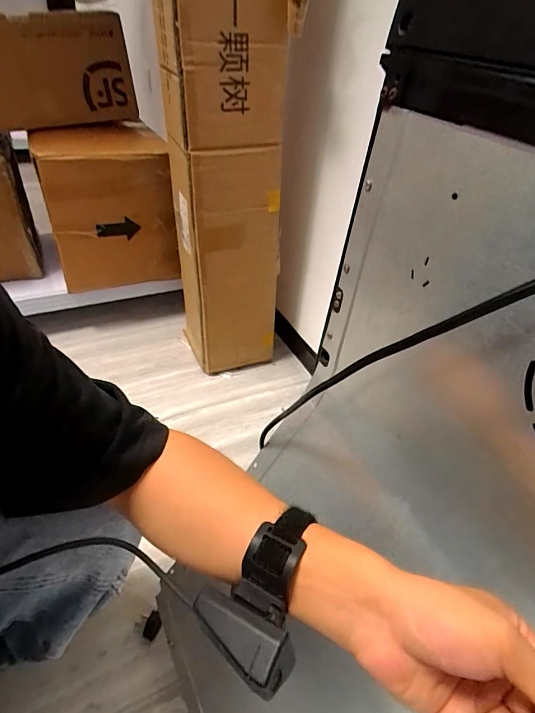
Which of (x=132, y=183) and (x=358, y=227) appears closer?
(x=358, y=227)

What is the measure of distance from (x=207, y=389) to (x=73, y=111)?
74.3 centimetres

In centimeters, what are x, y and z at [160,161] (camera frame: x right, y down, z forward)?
(-25.1, -45.6, 90.0)

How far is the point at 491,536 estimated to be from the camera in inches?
10.77

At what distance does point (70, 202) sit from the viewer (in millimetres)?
887

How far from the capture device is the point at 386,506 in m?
0.358

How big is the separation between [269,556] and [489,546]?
0.528 ft

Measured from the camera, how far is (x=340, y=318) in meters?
0.369

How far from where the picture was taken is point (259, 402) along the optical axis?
994 mm

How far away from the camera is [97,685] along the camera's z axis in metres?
0.555

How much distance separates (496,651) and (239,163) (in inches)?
30.32

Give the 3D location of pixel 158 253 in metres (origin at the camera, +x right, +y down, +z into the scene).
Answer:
(-0.301, -0.284, 1.057)

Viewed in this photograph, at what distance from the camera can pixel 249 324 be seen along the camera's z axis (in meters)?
0.981

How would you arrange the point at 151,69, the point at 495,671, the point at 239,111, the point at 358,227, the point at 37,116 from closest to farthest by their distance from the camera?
the point at 495,671
the point at 358,227
the point at 239,111
the point at 37,116
the point at 151,69

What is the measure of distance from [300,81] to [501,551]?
83.6 centimetres

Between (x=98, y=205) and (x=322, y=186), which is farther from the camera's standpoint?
(x=322, y=186)

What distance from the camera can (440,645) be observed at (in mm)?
198

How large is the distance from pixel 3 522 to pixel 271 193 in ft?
2.304

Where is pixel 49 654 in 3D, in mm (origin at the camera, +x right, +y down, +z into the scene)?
(-205, 281, 362)

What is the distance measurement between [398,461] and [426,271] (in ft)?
0.554

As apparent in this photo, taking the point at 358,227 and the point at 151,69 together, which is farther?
the point at 151,69

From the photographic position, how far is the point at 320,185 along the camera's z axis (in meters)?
1.141

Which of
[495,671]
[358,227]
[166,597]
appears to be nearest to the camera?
[495,671]
